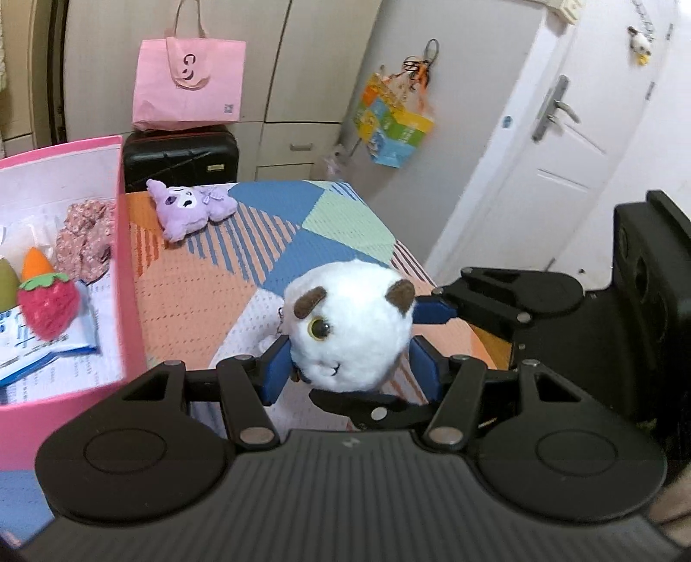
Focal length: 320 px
In this image, the depth of the point at column 229, row 209 is roughly 36.0 cm.
In this image, the depth of the point at column 125, row 105 is roughly 68.6 cm.
In this image, the depth of the point at column 406, row 312 is roughly 15.7 cm.
In this image, the depth of the point at column 328, row 31 is roughly 87.7 cm.
In this image, the depth of the point at column 489, row 161 is roughly 74.9 cm.
